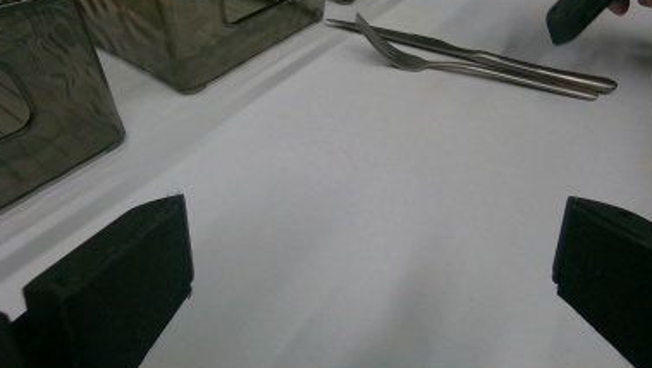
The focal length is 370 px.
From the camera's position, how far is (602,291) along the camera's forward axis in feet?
0.222

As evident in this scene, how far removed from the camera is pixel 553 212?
0.197m

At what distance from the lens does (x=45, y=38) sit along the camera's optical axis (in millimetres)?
145

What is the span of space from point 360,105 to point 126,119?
137 millimetres

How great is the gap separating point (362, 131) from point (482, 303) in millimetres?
116

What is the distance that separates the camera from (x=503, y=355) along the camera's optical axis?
0.475 ft

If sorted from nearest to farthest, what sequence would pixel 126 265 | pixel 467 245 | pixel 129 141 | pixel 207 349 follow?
1. pixel 126 265
2. pixel 207 349
3. pixel 467 245
4. pixel 129 141

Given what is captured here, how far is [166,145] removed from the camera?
0.659 ft

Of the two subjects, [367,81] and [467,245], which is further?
[367,81]

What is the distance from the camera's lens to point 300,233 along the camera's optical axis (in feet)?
0.567

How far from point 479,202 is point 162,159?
167 mm

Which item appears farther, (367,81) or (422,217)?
(367,81)

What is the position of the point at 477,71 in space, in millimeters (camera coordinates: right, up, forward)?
(113, 84, 274)

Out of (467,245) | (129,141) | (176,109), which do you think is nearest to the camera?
(467,245)

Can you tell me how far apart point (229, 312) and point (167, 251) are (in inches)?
3.10

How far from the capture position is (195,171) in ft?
0.628

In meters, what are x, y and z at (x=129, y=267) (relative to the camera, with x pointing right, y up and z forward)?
(-0.034, -0.015, 0.066)

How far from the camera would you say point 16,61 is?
14.1 centimetres

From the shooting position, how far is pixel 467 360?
5.59 inches

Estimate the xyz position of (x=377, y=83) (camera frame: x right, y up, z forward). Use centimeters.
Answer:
(3.6, 7.0, 25.9)

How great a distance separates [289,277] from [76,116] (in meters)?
0.120

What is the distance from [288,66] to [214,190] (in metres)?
0.118

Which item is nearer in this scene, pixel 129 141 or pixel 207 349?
pixel 207 349
